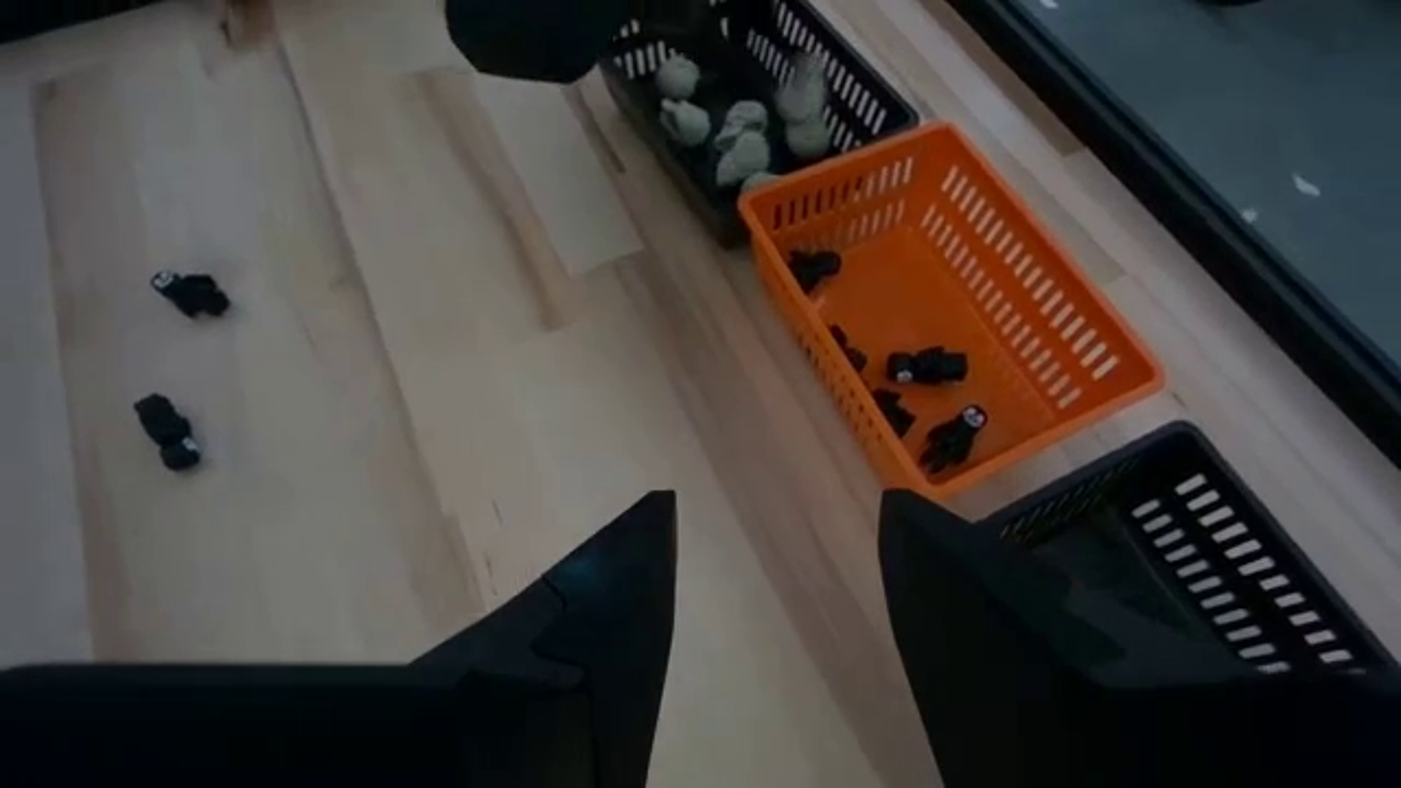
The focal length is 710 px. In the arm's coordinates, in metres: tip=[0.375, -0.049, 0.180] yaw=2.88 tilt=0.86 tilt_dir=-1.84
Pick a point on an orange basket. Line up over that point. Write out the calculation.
Orange basket: at (959, 281)
Going straight down, the gripper lands at: (730, 679)
Error right in the image ≈ 0.115 m
Error up in the image ≈ 0.183 m
Image right, in the arm's axes = (cos(yaw), sin(yaw)) = (cos(2.88), sin(2.88)) = (-0.966, 0.259)
Image up, in the arm's axes = (-sin(yaw), cos(yaw)) = (-0.259, -0.966)
Move = error right * image right + error up * image up = 0.115 * (-0.966, 0.259) + 0.183 * (-0.259, -0.966) = (-0.158, -0.147) m
Goal = tip + move = (0.375, -0.049) + (-0.158, -0.147) = (0.217, -0.196) m
Length of the move = sqrt((-0.158)^2 + (-0.147)^2) = 0.216 m
Lined up before the move (within 0.02 m)? 0.216 >= 0.02, so no
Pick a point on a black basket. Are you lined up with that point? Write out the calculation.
Black basket: at (867, 112)
Going straight down, the gripper lands at: (730, 679)
Error right in the image ≈ 0.071 m
Error up in the image ≈ 0.261 m
Image right, in the arm's axes = (cos(yaw), sin(yaw)) = (cos(2.88), sin(2.88)) = (-0.966, 0.259)
Image up, in the arm's axes = (-sin(yaw), cos(yaw)) = (-0.259, -0.966)
Move = error right * image right + error up * image up = 0.071 * (-0.966, 0.259) + 0.261 * (-0.259, -0.966) = (-0.136, -0.234) m
Goal = tip + move = (0.375, -0.049) + (-0.136, -0.234) = (0.239, -0.283) m
Length of the move = sqrt((-0.136)^2 + (-0.234)^2) = 0.271 m
Lined up (within 0.02 m)? 0.271 >= 0.02, so no
